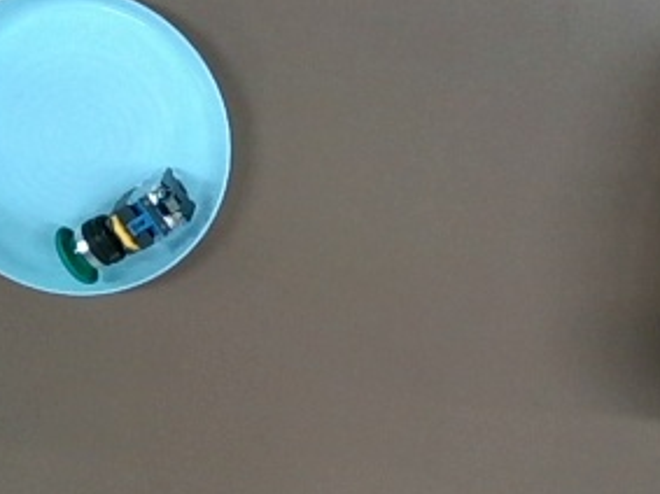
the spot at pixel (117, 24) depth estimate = 0.52 m
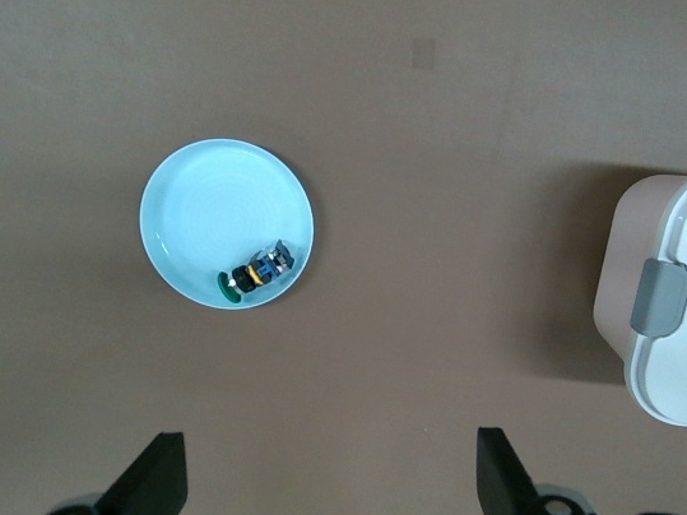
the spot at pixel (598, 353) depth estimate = 0.57 m
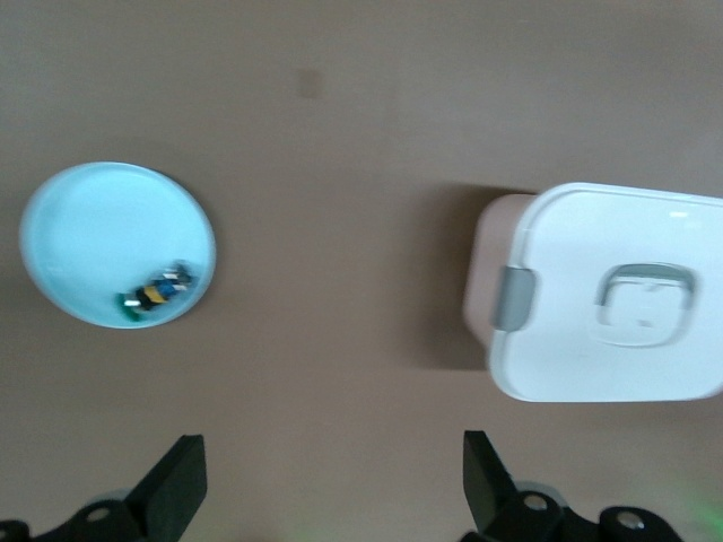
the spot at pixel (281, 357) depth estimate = 0.57 m
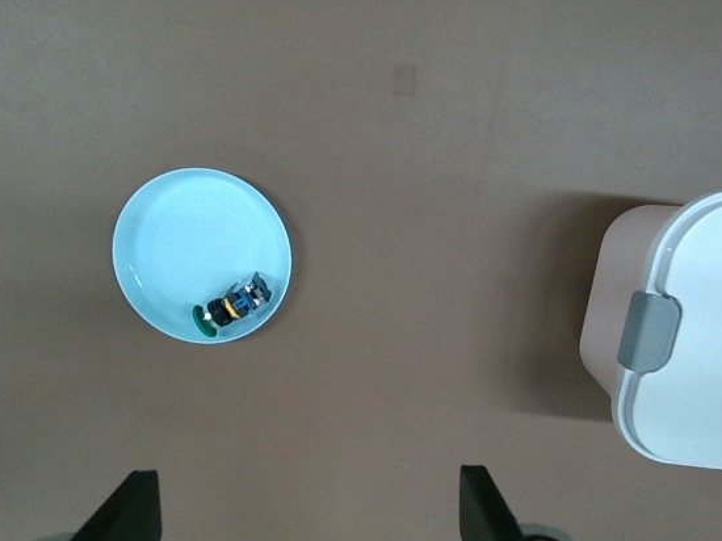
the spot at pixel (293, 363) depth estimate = 0.57 m
